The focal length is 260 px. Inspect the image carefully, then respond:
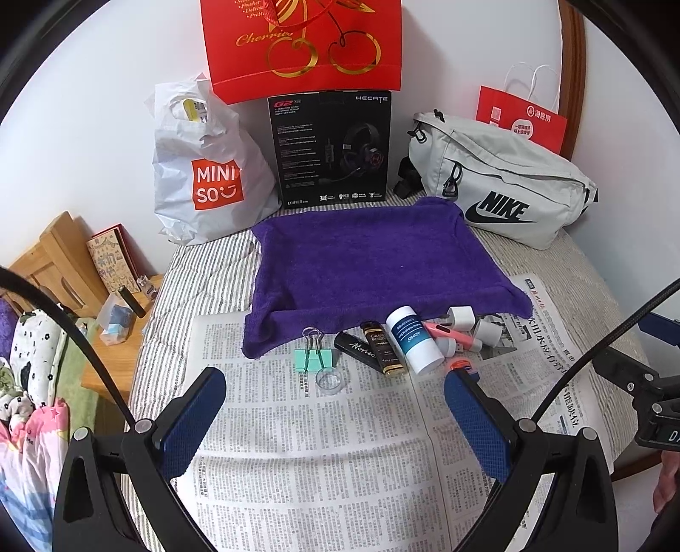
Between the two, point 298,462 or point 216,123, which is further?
point 216,123

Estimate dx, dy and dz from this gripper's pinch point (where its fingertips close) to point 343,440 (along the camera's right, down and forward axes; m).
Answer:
(0.008, 0.109, 0.100)

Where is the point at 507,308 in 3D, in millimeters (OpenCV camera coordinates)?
(244, 19, 313)

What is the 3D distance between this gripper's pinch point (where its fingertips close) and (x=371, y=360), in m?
0.158

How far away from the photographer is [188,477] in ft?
0.638

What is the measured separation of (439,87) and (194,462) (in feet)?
2.485

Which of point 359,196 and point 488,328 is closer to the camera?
point 488,328

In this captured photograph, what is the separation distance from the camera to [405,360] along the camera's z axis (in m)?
0.288

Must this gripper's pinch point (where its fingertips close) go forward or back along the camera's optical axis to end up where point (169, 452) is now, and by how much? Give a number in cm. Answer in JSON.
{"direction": "back", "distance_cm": 7.3}

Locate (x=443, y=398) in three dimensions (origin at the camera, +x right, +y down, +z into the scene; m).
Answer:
(0.117, 0.112, 0.253)

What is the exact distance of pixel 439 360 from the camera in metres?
0.254

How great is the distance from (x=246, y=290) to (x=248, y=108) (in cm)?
34.8

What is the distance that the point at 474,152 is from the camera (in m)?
0.366

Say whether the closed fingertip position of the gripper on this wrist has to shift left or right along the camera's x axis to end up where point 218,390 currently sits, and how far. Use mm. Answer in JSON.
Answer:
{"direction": "left", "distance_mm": 50}

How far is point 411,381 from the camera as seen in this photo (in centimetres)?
27.0

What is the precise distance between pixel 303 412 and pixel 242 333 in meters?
0.132

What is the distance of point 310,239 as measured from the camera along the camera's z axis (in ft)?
1.404

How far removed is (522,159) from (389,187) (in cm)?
31.6

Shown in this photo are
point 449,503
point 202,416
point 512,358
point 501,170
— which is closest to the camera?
point 202,416

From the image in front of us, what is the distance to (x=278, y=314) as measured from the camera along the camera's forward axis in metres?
0.293

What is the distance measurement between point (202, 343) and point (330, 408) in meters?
0.186

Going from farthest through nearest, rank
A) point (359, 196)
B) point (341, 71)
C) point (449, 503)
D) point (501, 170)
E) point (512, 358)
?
point (359, 196) > point (501, 170) > point (341, 71) > point (512, 358) > point (449, 503)

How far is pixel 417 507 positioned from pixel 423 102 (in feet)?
2.211

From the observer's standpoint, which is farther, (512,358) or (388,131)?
(388,131)

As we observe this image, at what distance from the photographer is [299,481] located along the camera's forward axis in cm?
19.9

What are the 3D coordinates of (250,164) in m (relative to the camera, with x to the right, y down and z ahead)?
(-0.136, -0.207, 0.361)

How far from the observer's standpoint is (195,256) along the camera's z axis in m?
0.434
